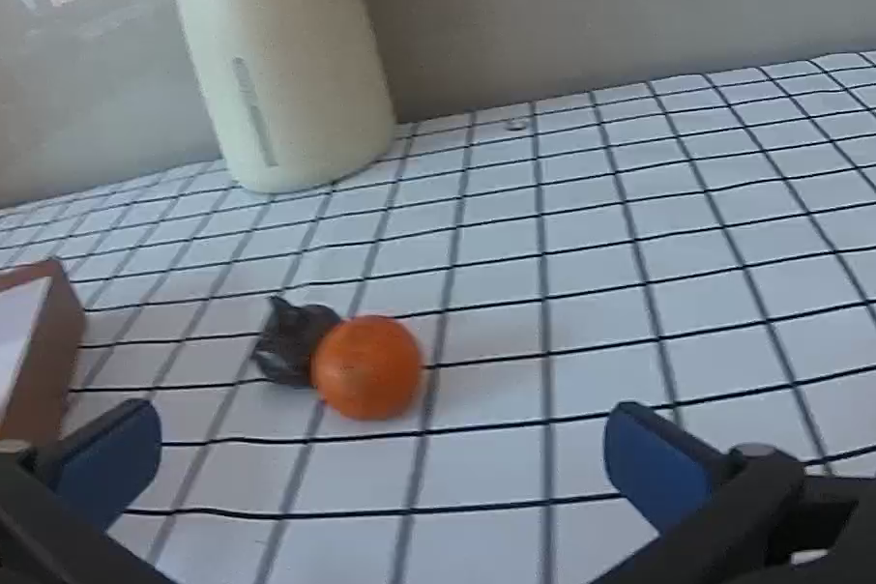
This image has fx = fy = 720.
Query: Width of the small orange at (366, 367) please.
A. 74 mm B. 130 mm C. 229 mm D. 42 mm
Result: D.
Query: Quick one: depth of the small orange at (366, 367)?
A. 126 mm B. 268 mm
Result: B.
Query: camera to the cream thermos jug at (281, 41) distance pls
A. 158 mm B. 463 mm C. 271 mm
Result: B.
